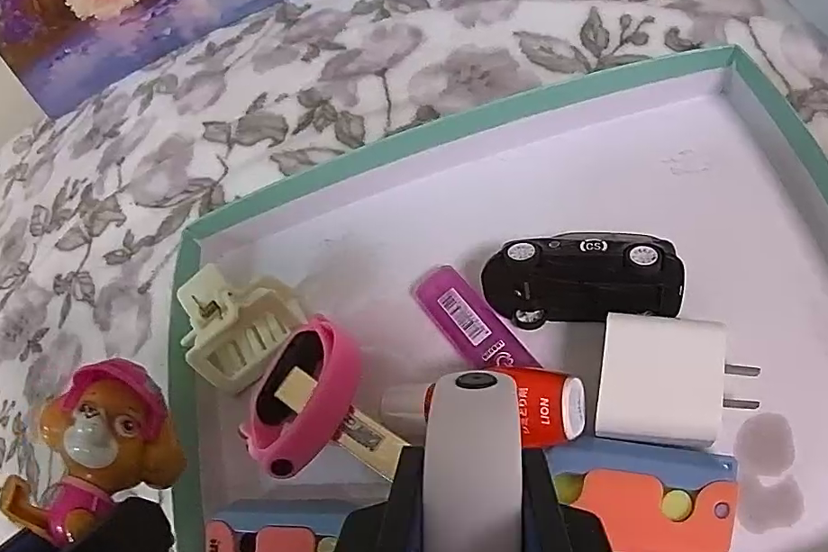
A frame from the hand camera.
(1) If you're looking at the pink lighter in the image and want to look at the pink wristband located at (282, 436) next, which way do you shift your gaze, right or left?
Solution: left
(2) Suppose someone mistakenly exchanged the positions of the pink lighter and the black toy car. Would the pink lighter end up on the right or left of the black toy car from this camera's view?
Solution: right
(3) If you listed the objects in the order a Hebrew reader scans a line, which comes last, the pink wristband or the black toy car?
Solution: the pink wristband
